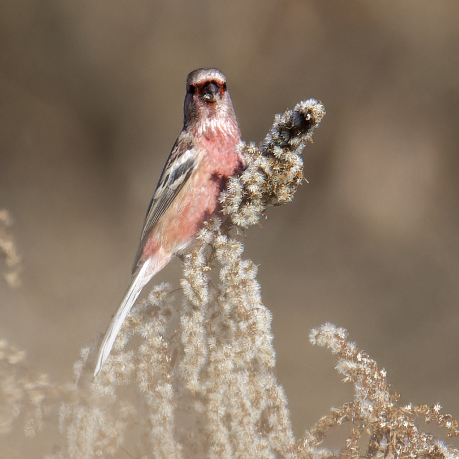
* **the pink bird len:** 14.6 cm.
